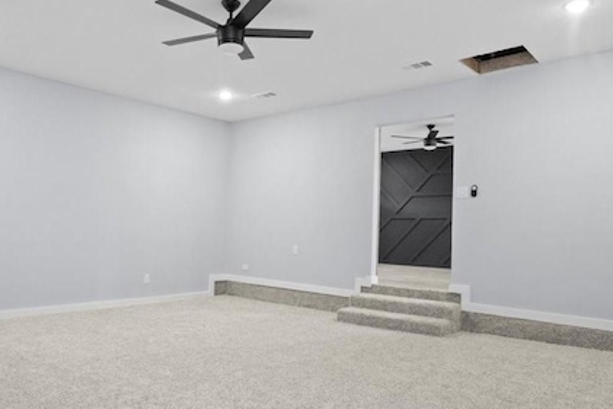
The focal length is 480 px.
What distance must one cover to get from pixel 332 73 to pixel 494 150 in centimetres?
199

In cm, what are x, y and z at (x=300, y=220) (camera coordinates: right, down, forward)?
(-10, 24, 693)

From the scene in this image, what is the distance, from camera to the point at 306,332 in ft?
16.1

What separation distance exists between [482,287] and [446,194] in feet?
14.0

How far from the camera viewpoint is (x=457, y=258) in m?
5.55

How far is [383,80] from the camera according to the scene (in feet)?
18.8

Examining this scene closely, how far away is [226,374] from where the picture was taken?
3.34m

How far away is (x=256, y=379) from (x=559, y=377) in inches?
88.7

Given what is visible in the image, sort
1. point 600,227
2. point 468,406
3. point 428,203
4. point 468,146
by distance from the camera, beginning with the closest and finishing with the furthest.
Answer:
1. point 468,406
2. point 600,227
3. point 468,146
4. point 428,203

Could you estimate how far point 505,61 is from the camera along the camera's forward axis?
5.37m

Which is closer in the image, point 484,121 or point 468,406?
point 468,406

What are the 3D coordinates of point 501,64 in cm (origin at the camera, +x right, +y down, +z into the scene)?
(210, -150, 539)

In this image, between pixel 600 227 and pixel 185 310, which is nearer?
pixel 600 227

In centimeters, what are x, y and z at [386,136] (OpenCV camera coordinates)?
(140, -120, 863)

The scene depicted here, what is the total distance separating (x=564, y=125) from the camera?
16.5 feet

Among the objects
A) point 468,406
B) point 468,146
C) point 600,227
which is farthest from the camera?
point 468,146

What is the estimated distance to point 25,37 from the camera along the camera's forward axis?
172 inches

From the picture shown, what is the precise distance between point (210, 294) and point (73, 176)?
2.76m

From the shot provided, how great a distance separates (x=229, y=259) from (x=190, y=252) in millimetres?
758

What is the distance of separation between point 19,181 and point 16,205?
286 millimetres

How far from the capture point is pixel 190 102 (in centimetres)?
666

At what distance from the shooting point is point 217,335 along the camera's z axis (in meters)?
4.62
